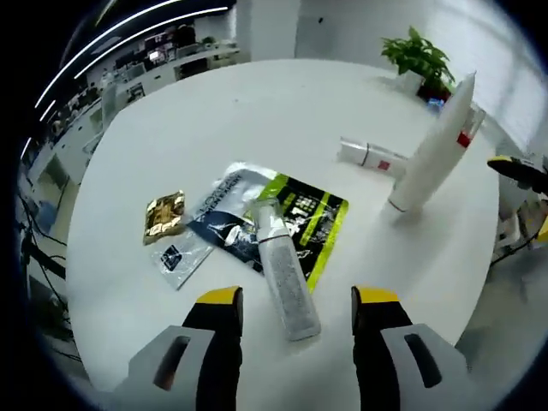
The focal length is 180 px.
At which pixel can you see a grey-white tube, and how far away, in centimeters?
[287, 276], 12.7 centimeters

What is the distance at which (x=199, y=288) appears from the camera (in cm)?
14.5

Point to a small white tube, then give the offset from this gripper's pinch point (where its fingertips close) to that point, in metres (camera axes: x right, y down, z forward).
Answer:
(368,156), offset (0.109, -0.126, 0.104)

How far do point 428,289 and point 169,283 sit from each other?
0.279 meters

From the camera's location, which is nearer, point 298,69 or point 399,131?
point 399,131

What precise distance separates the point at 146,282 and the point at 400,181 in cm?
28.1

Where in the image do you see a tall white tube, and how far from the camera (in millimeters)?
[431,157], 108 millimeters

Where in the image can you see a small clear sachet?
(175, 255)

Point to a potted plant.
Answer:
(419, 56)

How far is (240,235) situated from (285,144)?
0.525 ft

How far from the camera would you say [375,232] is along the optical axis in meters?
0.188

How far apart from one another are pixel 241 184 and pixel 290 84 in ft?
1.362

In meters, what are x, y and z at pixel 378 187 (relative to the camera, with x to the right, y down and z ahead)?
(0.117, -0.031, 0.226)

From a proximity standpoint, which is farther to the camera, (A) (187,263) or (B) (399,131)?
(B) (399,131)

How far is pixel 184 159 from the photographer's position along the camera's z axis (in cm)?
24.0

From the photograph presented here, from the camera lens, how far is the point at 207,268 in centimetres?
15.6

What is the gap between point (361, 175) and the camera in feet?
0.774

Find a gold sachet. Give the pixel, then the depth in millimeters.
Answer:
[164, 214], 183 millimeters

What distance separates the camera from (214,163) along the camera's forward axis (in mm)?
235

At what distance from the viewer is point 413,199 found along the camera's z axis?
153 mm

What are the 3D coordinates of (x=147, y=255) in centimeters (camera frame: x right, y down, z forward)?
(-16.5, 5.1, 15.4)

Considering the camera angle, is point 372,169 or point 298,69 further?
point 298,69

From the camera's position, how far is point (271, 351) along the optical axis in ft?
0.389
